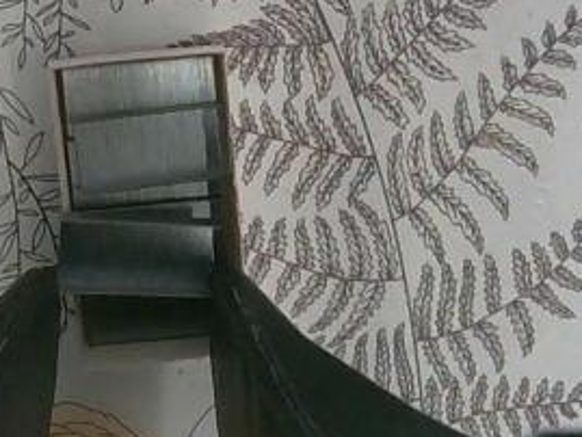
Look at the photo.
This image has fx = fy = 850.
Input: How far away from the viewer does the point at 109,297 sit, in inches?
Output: About 5.9 in
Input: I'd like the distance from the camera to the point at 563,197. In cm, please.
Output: About 17.2 cm
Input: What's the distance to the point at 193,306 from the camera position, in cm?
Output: About 15.1 cm
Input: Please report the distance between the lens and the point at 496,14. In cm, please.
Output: About 16.2 cm
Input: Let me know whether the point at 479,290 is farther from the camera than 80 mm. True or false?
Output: True
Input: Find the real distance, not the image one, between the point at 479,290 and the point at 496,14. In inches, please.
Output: About 2.1 in
